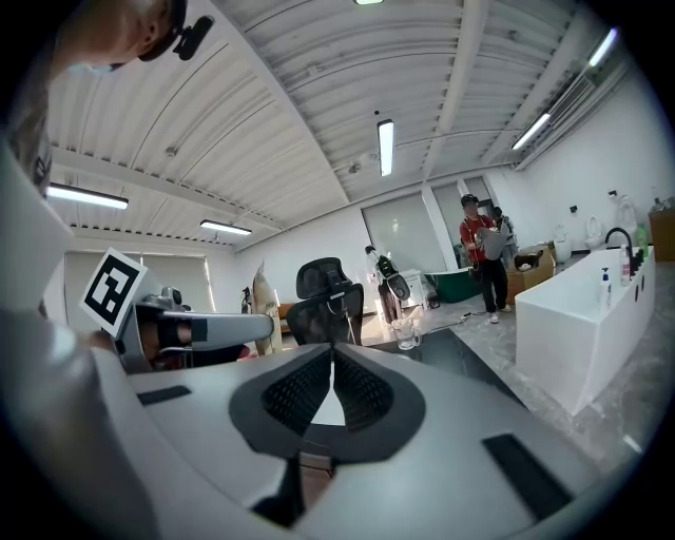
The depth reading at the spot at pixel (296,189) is 2.8 metres.
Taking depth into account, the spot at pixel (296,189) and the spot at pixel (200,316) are 3.1 metres apart.
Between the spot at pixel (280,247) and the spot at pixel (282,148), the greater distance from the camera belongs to the spot at pixel (280,247).
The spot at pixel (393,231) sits 3.6 metres from the camera.
